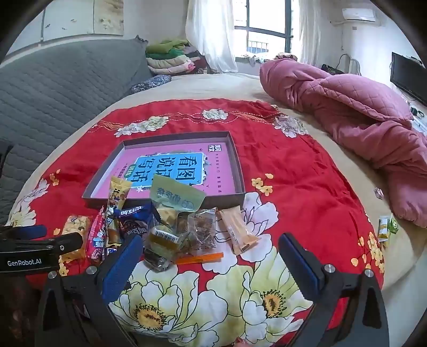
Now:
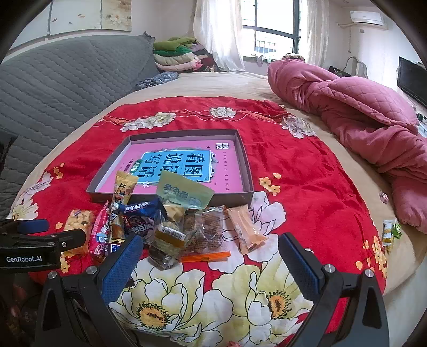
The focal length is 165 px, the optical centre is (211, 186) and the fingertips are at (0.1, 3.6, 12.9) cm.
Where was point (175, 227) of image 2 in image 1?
[168, 230]
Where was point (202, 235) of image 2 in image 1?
[195, 237]
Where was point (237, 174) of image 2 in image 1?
[229, 176]
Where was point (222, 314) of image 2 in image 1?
[217, 314]
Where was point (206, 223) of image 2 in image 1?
[199, 225]
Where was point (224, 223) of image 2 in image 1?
[217, 224]
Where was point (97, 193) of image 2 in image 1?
[93, 199]
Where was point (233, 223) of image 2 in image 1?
[226, 224]
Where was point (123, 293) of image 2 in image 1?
[121, 296]
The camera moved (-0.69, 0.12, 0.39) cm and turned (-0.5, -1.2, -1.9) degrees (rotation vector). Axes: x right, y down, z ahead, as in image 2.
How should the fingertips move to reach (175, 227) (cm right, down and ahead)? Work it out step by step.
Match in image 1: (168, 230)
Lens distortion: small
Without the rotation = (168, 230) rotated by (0.5, 1.2, 1.9) degrees = (170, 227)
Disparity in x = 170 - 175 = -5 px, too small to triangulate
Depth: about 18.9 cm
Right of the camera: about -4.3 cm
Down from the camera: about 4.9 cm
Offset = (right, down, depth) - fingertips = (-4.3, 4.9, 18.9) - (0.1, 3.6, 12.9) = (-4.4, 1.3, 6.0) cm
Would closing now pinch that exact spot? no
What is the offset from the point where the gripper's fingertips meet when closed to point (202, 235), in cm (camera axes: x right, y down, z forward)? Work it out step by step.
Match in image 1: (195, 237)
Lens distortion: small
Without the rotation = (195, 237) rotated by (0.5, 1.2, 1.9) degrees = (197, 235)
Disparity in x = 197 - 202 = -5 px, too small to triangulate
Depth: about 20.2 cm
Right of the camera = (x - centre x) * depth / focal length = (202 - 211) * 20.2 / 165 = -1.1 cm
Down from the camera = (y - centre y) * depth / focal length = (235 - 186) * 20.2 / 165 = 6.0 cm
Offset = (right, down, depth) - fingertips = (-1.1, 6.0, 20.2) - (0.1, 3.6, 12.9) = (-1.2, 2.4, 7.3) cm
Would closing now pinch that exact spot? no
